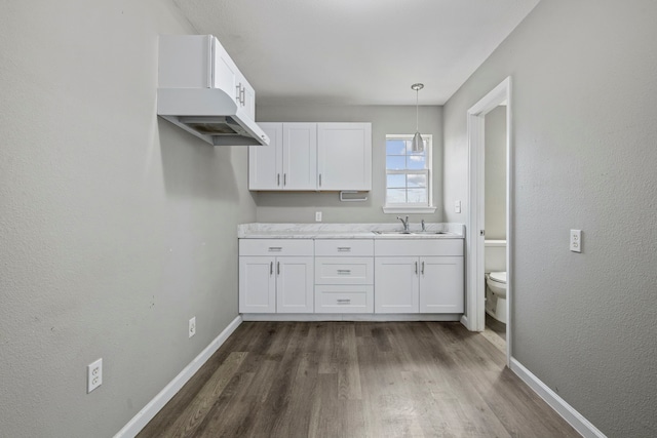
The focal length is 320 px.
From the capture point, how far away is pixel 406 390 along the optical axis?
201 cm

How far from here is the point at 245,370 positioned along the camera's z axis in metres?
2.27

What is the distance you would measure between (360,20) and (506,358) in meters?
2.62

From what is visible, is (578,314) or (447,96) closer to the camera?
(578,314)

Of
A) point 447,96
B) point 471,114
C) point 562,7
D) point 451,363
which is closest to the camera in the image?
point 562,7

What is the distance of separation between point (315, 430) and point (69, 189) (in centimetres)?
155

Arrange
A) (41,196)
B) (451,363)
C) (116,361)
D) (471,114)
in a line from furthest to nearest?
(471,114)
(451,363)
(116,361)
(41,196)

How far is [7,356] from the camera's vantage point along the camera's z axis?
99 centimetres

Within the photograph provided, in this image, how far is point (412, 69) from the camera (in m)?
2.88

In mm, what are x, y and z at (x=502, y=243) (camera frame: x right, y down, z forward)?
(1892, 268, 3516)

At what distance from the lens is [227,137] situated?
8.13ft

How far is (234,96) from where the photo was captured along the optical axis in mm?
2250

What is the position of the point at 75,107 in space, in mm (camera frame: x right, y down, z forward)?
(-972, -430, 1242)

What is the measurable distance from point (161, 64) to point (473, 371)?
9.15ft

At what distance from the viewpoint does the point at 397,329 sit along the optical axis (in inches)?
121

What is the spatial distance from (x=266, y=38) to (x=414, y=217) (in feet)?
8.08

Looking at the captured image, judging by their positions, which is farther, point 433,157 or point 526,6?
point 433,157

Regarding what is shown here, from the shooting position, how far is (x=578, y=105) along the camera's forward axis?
5.46 feet

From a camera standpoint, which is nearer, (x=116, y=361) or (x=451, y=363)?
(x=116, y=361)

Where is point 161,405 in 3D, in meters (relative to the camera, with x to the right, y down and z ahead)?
(-0.94, 1.05, 1.82)

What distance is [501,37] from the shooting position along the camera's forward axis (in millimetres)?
2359

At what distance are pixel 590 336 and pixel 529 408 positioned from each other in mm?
570

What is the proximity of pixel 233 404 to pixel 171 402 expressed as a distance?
1.20 ft
